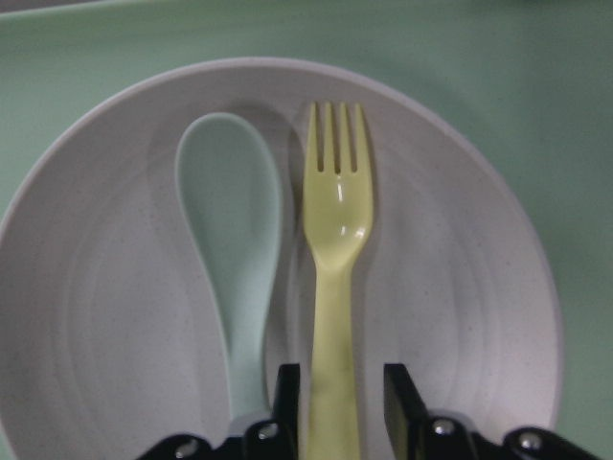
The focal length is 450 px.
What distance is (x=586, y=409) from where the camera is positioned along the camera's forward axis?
0.17 m

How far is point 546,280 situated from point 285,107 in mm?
102

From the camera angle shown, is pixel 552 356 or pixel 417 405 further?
pixel 552 356

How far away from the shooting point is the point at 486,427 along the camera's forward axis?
0.16 metres

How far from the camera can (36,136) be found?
0.17 metres

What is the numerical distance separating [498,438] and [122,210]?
143 mm

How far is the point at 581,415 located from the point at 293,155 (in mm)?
148

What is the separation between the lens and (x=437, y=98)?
0.530 feet

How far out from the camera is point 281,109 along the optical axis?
0.511ft

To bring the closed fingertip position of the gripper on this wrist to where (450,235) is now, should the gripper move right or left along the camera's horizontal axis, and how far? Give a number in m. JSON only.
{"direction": "right", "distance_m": 0.039}

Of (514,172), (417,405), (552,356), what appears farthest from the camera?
(514,172)

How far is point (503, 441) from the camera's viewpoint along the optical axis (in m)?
0.11

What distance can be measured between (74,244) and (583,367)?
0.649 ft

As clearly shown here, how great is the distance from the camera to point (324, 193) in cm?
15.8

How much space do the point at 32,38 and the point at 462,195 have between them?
17.1 centimetres

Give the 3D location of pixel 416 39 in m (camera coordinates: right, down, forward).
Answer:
(0.039, -0.069, 0.160)

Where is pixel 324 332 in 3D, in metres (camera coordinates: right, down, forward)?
(0.006, 0.035, 0.157)

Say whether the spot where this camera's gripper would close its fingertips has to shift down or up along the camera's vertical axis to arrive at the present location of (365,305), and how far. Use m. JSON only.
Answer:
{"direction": "up", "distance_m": 0.030}

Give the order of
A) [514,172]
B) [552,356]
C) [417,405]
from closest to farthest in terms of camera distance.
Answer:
[417,405] → [552,356] → [514,172]

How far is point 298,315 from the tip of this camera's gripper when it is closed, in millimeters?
32

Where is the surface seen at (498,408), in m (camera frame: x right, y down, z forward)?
(0.068, 0.063, 0.157)

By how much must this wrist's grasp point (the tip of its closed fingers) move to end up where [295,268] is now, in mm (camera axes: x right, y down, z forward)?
(-17, -44, 8)

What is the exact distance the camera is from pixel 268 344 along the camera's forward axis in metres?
0.17

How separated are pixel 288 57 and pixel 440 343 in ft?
0.40

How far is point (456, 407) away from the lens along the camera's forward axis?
0.12 metres

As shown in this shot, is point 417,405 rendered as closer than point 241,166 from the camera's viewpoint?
Yes
